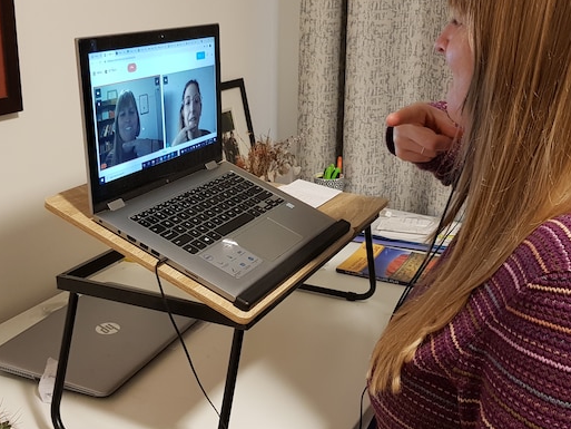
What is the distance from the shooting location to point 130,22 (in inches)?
56.8

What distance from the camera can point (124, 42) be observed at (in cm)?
94

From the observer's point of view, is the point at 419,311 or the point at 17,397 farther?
the point at 17,397

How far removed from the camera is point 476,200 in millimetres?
791

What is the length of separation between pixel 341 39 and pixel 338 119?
0.21m

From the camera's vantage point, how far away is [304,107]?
73.0 inches

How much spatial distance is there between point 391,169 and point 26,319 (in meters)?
0.98

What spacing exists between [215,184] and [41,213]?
40cm

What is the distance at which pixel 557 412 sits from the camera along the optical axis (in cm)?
63

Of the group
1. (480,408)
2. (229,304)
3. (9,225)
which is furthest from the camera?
(9,225)

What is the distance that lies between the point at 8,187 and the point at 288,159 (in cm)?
67

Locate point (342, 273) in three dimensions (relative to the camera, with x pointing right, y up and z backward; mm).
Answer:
(116, -120, -1454)

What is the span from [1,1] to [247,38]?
808 millimetres

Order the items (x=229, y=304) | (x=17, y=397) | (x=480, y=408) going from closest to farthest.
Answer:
1. (x=480, y=408)
2. (x=229, y=304)
3. (x=17, y=397)

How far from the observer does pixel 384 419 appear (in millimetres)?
882

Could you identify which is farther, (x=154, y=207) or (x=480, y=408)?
(x=154, y=207)

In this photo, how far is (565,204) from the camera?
72 centimetres

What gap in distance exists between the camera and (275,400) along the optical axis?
1.04 m

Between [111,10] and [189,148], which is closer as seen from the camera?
[189,148]

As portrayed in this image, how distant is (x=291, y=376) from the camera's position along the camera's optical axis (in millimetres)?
1102

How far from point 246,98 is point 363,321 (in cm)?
79

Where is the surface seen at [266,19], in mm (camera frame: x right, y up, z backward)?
(-51, 531, -1924)

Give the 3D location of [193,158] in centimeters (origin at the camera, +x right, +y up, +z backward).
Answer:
(-15, 9, -112)
